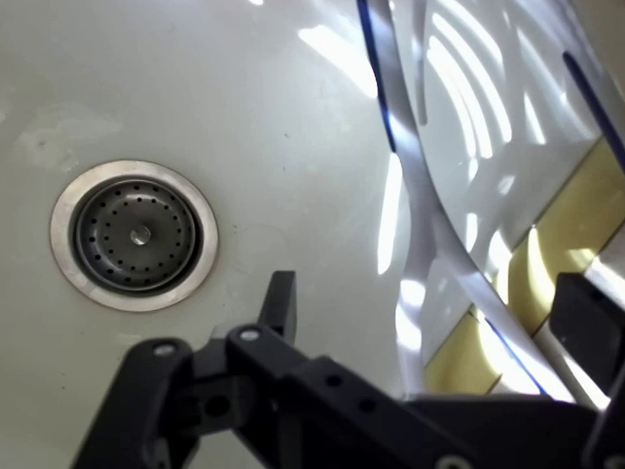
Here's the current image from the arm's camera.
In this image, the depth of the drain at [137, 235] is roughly 345 mm.
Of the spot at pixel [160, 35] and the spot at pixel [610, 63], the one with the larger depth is the spot at pixel [160, 35].
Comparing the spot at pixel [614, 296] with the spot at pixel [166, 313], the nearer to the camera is the spot at pixel [614, 296].
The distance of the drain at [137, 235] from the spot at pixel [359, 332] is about 177 mm.
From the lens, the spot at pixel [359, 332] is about 363 mm away.
